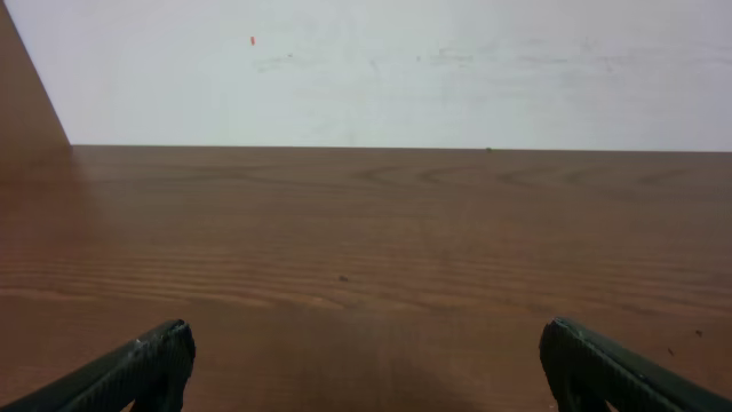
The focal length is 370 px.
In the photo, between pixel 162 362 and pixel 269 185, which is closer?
pixel 162 362

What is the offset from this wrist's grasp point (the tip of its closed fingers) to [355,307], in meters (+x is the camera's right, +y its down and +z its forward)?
(-0.011, 0.053, 0.227)

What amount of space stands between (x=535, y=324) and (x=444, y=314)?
0.075 metres

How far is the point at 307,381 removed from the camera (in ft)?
0.863

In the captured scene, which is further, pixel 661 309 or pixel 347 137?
pixel 347 137

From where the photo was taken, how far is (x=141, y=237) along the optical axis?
0.408 meters

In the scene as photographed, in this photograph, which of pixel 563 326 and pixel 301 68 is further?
pixel 301 68

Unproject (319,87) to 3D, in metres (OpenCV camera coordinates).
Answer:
(-0.076, -0.184, 0.573)

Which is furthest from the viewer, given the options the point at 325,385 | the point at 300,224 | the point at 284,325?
the point at 300,224

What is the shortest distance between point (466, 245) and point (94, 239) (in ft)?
1.330

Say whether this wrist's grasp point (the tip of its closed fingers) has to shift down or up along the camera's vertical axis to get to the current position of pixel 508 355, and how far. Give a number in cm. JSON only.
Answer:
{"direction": "down", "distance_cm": 7.9}

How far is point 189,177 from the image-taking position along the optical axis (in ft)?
1.734

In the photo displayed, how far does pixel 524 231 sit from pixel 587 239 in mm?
65

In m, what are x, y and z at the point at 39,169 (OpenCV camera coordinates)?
(-0.499, -0.056, 0.556)

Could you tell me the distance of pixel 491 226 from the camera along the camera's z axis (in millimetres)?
425

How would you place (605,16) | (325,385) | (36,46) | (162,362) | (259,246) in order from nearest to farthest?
(162,362), (325,385), (259,246), (605,16), (36,46)

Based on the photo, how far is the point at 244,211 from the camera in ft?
1.489

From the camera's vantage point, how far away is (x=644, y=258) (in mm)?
374

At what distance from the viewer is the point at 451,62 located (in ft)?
1.789

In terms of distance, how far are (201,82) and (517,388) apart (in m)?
0.581

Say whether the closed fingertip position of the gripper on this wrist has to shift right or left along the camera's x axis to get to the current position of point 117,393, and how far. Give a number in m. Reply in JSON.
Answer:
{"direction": "left", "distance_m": 0.045}

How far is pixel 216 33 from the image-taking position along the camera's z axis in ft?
1.771

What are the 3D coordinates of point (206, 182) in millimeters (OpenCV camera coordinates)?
(-228, -34, 518)

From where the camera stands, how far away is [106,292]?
33.7 centimetres

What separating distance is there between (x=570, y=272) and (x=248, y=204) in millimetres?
369

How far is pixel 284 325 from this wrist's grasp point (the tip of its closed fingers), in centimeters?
23.1

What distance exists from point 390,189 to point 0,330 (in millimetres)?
405
